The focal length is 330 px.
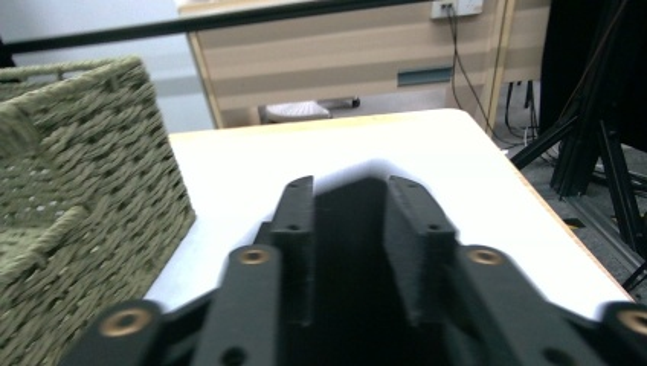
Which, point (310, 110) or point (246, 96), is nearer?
point (246, 96)

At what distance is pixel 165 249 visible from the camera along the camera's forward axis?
21.7 cm

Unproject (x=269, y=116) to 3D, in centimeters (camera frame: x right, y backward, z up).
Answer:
(-33.0, -205.1, 40.8)

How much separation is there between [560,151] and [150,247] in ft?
4.486

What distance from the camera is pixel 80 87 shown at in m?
0.157

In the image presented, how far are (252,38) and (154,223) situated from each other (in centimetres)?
127.9

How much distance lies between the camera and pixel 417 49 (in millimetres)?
1301

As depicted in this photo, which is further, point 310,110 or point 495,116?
point 310,110

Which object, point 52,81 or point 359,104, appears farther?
point 359,104

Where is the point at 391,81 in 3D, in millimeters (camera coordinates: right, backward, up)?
(287, -1387, 424)

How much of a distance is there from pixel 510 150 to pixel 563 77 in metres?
0.464

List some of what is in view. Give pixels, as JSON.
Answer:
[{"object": "black garment", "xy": [351, 229]}]

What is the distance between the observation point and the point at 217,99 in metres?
1.489

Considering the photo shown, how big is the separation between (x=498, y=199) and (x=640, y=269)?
38.03 inches

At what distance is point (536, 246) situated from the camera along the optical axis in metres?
0.191

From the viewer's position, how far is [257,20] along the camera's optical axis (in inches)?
39.18

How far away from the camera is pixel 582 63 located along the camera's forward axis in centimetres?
105.6

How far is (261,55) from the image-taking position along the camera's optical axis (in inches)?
53.64
